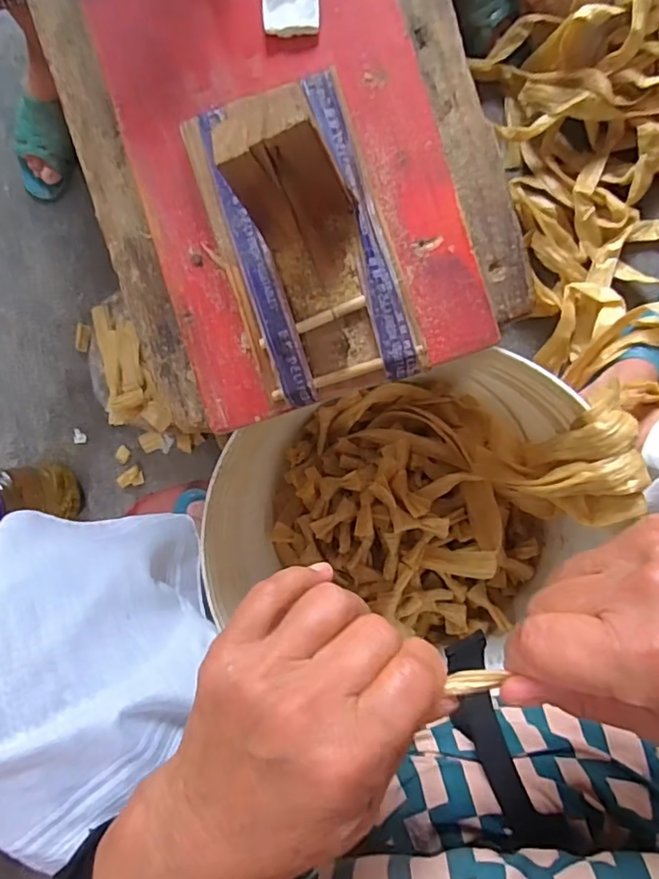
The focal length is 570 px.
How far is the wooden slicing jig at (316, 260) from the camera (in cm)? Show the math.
Edge pixels: (254, 97), (350, 390)
Real span ≈ 14.5 cm
Span in the image = √((350 - 254)² + (390 - 97)²) = 308 px
Depth = focal length × real span / span in the image = 570 × 14.5 / 308 = 26.8 cm
